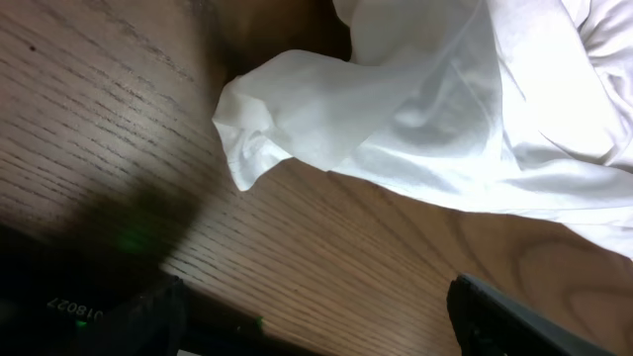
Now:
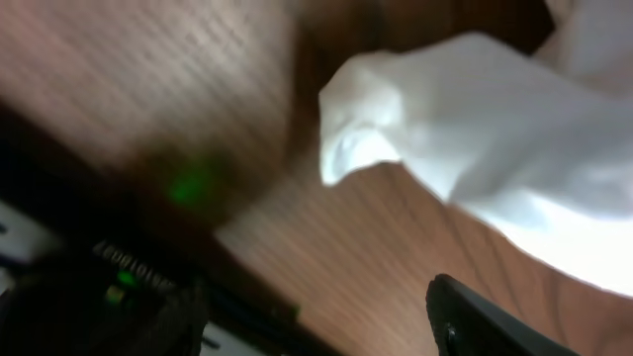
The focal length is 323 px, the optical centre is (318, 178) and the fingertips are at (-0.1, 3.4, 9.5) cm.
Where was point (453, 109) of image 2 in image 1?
[298, 102]
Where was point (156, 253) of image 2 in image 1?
[111, 299]
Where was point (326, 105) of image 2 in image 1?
[220, 127]
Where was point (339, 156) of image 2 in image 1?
[244, 165]
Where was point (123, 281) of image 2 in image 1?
[82, 329]
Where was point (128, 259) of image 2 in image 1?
[83, 308]
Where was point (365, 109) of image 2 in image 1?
[247, 121]
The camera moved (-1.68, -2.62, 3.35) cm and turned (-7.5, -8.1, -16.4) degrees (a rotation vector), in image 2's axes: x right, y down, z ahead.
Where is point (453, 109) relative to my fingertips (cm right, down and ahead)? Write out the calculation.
Match in image 1: (298, 102)
Lens distortion: small
Without the rotation = (298, 102) rotated by (7.5, 8.1, 16.4) degrees = (373, 60)
Disparity in x = 373 - 453 = -80 px
Pixels from centre = 373 - 318 = 55 px
Depth = (focal length * move right - pixels from centre * move ahead) / disparity = (323 * (-1.68) - 55 * 3.35) / (-80) = (-542.64 - 184.25) / (-80) = -726.89 / (-80) = 9.1 cm
Right of the camera = (x - centre x) * depth / focal length = (453 - 318) * 9.1 / 323 = 3.8 cm
Down from the camera = (y - centre y) * depth / focal length = (109 - 178) * 9.1 / 323 = -1.9 cm
Offset = (right, down, depth) - fingertips = (3.8, -1.9, 9.1) - (-0.1, 3.4, 9.5) = (3.9, -5.3, -0.4) cm
Between the fingers? no
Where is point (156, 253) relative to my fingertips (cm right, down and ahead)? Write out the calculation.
Match in image 1: (111, 299)
Lens distortion: small
Without the rotation = (111, 299) rotated by (7.5, 8.1, 16.4) degrees = (158, 196)
Disparity in y = 196 - 253 = -57 px
Pixels from centre = 196 - 178 = 18 px
Depth = (focal length * move down - pixels from centre * move ahead) / disparity = (323 * (-2.62) - 18 * 3.35) / (-57) = (-846.26 - 60.3) / (-57) = -906.56 / (-57) = 15.9 cm
Right of the camera = (x - centre x) * depth / focal length = (156 - 318) * 15.9 / 323 = -8.0 cm
Down from the camera = (y - centre y) * depth / focal length = (253 - 178) * 15.9 / 323 = 3.7 cm
Offset = (right, down, depth) - fingertips = (-8.0, 3.7, 15.9) - (-0.1, 3.4, 9.5) = (-7.9, 0.3, 6.4) cm
Between the fingers? no
